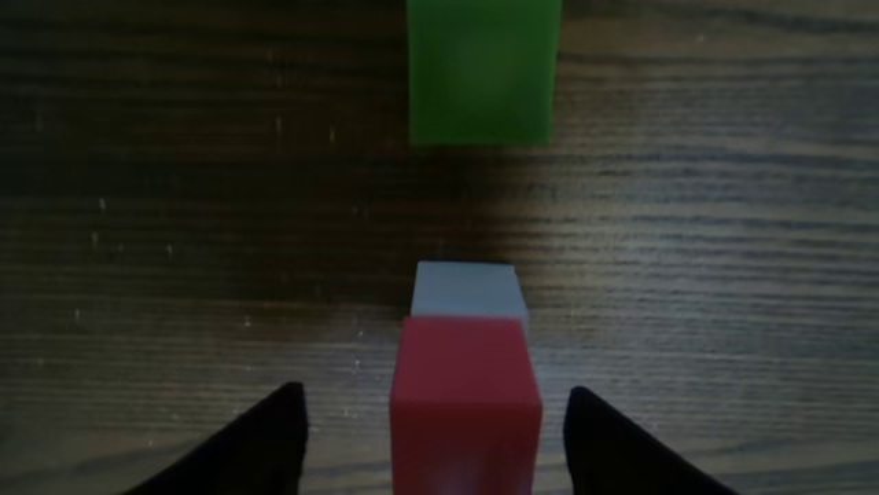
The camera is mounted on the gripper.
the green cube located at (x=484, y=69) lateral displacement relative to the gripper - Right by 0.8 cm
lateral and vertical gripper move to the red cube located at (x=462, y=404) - Right by 0.6 cm and up by 2.0 cm
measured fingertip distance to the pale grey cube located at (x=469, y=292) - 2.9 cm
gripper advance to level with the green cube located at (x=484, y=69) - 1.3 cm
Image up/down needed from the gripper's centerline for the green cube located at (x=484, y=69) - Up
